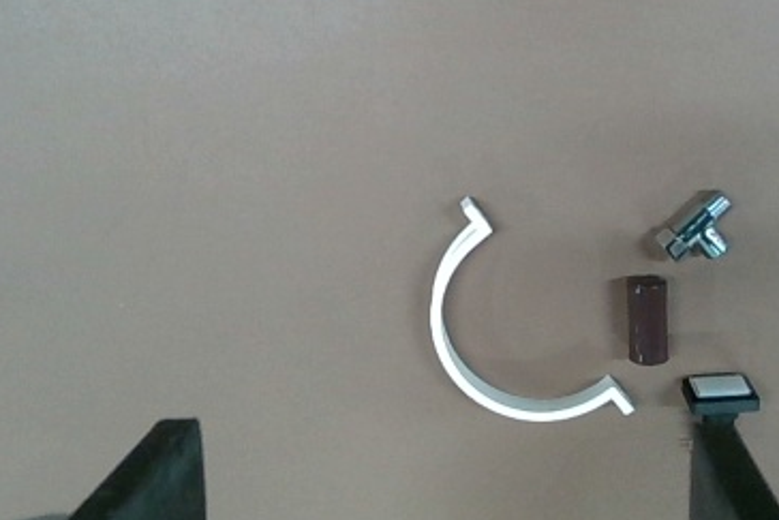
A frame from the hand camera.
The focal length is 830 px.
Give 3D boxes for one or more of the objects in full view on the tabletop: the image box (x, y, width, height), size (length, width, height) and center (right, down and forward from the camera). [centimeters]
metal T-shaped fitting: [655, 190, 77, 71], [4.9, 4.8, 1.8], [22.1, -2.6, 58.7] cm
white curved plastic piece: [430, 197, 203, 225], [19.8, 9.2, 2.1], [8.4, 5.7, 62.0] cm

